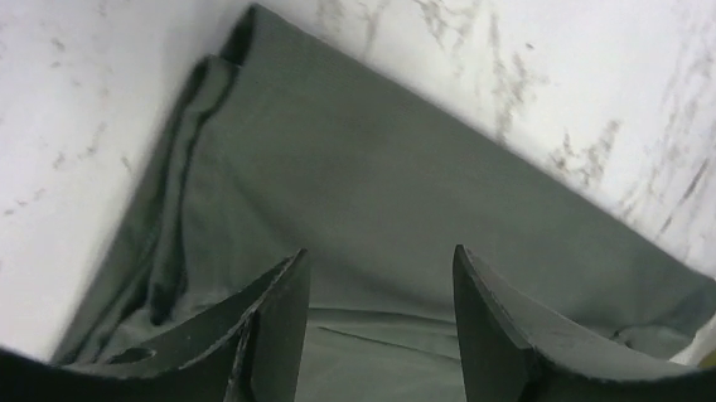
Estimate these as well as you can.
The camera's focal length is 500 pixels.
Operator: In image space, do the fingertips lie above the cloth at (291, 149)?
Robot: no
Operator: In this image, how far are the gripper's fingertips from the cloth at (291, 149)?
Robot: ~8.7 centimeters
